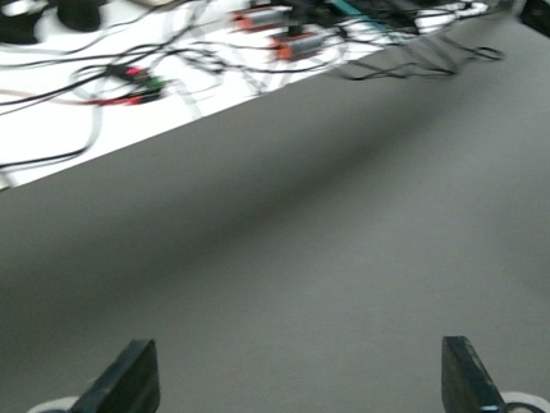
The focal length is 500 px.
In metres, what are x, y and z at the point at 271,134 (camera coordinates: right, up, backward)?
(-0.003, 0.103, -0.712)

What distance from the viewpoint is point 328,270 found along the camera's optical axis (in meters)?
0.555

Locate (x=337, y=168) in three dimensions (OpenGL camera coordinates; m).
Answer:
(0.087, 0.053, -0.681)

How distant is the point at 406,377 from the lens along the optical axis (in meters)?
0.476

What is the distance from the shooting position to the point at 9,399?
0.426 meters

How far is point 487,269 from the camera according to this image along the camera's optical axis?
0.588 metres

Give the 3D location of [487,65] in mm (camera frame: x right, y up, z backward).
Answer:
(446, 295, -981)

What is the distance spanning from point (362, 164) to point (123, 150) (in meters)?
0.317

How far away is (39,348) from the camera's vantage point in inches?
17.99

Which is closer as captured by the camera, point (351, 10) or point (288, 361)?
point (288, 361)

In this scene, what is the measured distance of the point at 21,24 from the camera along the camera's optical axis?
0.807 m

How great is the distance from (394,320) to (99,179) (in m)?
0.375

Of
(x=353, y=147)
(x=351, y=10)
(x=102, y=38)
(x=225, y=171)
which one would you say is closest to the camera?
(x=225, y=171)

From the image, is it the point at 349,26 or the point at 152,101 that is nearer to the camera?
the point at 152,101

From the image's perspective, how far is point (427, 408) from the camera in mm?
457

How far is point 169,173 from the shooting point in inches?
24.77

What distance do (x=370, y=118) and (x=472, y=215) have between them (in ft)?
0.756

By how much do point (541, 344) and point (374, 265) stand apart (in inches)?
7.98

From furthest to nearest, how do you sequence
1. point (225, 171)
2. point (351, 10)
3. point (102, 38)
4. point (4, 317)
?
point (351, 10) → point (102, 38) → point (225, 171) → point (4, 317)

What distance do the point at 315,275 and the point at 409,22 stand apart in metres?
0.707

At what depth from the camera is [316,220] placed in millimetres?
606

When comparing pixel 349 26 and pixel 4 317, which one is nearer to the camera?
pixel 4 317

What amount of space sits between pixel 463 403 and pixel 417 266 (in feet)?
1.531
